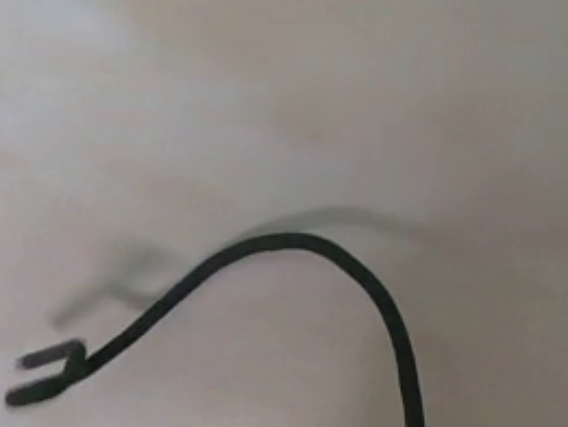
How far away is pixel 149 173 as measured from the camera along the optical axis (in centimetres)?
10.1

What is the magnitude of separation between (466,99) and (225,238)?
3.2cm

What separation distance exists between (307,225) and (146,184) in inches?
0.77

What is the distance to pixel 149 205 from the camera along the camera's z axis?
4.02 inches

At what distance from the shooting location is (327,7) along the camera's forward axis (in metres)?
0.093

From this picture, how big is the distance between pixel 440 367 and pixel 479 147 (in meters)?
0.025

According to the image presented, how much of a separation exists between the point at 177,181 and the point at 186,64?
0.044 ft

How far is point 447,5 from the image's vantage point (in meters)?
0.089

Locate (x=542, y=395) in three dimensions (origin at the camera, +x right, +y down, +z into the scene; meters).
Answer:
(0.029, 0.020, 0.092)

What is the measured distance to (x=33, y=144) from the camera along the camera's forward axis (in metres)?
0.105

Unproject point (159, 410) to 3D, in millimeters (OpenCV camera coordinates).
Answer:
(-14, 23, 105)

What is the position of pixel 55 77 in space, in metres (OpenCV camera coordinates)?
(-0.026, -0.016, 0.103)

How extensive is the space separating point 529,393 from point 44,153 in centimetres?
6.2

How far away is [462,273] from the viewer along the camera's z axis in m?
0.092

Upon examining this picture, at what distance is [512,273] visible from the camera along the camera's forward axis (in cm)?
9.1

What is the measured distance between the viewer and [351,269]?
3.78 inches

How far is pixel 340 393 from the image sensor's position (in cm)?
9.8
